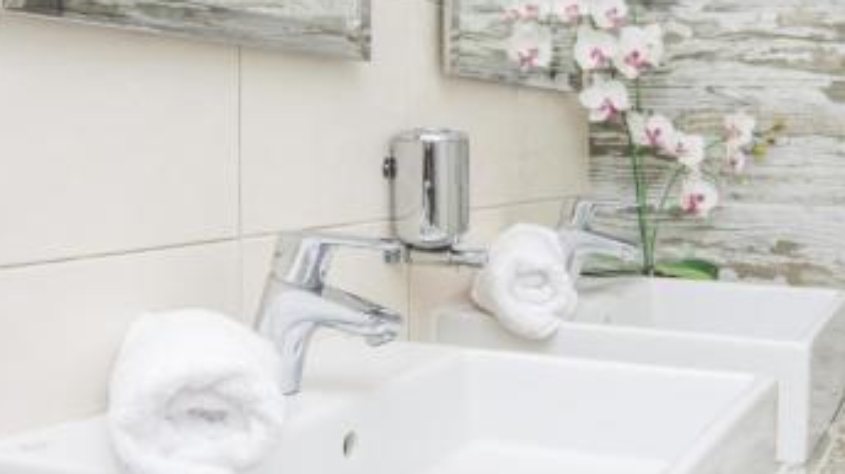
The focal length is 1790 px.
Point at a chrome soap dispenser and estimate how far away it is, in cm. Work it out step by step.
Location: (428, 187)
Edges: (428, 128), (431, 249)
Span in the image = sqrt((431 - 428)^2 + (249 - 128)^2) = 121 px
Physical span ≈ 11.2 cm
Distance from the camera = focal length * physical span / span in the image = 1790 * 11.2 / 121 = 165.7 cm
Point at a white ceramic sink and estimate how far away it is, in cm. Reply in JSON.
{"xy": [703, 337], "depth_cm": 168.1}
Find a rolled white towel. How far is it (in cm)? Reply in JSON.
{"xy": [192, 406], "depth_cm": 120.7}
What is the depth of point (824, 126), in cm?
226.6
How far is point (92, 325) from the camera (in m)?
1.312
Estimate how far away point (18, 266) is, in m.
1.247
